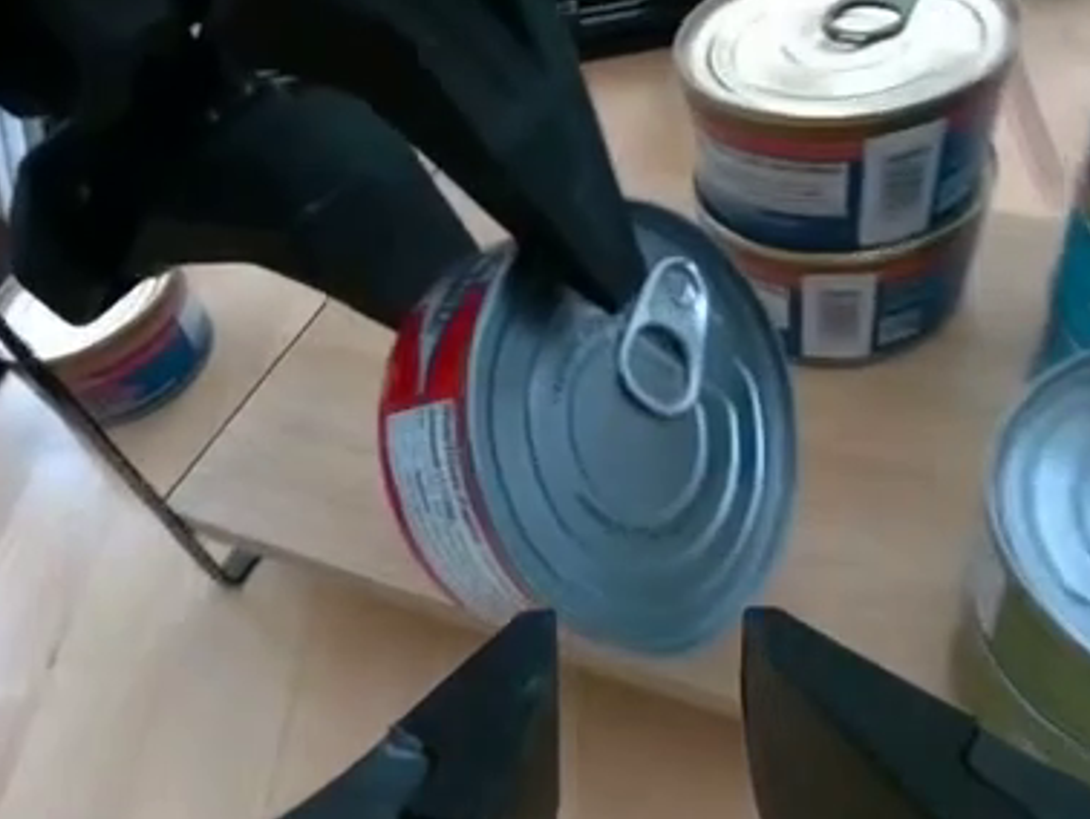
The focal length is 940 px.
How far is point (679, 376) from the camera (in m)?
0.178
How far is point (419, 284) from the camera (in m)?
0.184
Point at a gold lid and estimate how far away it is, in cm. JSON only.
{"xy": [808, 50], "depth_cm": 23.5}
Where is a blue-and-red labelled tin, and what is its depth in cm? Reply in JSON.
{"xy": [840, 105], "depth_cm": 21.8}
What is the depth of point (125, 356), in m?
0.380
